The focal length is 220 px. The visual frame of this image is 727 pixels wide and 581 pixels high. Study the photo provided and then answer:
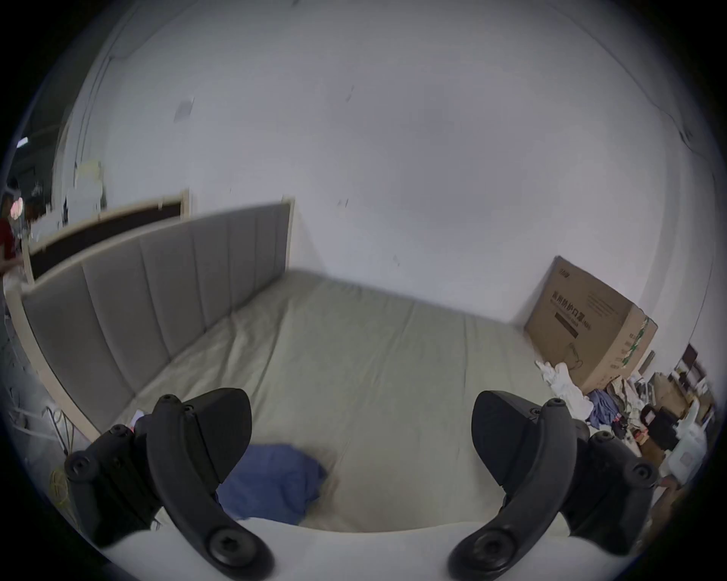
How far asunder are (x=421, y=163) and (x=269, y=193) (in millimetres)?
802

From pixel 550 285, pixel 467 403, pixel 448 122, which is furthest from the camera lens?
pixel 550 285

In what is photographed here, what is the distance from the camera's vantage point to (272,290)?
3.011 ft

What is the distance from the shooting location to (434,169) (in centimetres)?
87.6

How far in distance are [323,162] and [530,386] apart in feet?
4.50

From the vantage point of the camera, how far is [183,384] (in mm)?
391

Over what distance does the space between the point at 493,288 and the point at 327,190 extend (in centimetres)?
103.5

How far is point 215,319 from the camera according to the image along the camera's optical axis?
618 mm

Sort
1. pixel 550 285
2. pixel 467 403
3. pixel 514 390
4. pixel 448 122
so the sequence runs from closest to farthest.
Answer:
1. pixel 467 403
2. pixel 514 390
3. pixel 448 122
4. pixel 550 285

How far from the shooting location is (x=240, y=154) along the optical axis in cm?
93.9

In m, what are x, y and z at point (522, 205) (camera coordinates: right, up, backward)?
(0.820, 0.443, -0.853)

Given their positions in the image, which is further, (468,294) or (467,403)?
(468,294)

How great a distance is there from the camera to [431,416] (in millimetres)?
495

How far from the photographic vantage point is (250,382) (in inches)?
18.79

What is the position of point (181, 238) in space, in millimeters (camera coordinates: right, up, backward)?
(-465, 135, -412)

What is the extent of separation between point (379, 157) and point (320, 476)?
1168 mm

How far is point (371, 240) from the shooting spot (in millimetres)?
1073

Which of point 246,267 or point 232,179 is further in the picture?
point 232,179

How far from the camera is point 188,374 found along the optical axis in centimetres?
42.4

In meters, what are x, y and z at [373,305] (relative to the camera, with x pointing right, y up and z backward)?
(0.046, -0.066, -0.980)

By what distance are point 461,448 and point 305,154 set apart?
131.8 cm

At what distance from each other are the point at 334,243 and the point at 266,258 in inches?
14.43

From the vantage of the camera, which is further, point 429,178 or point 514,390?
point 429,178
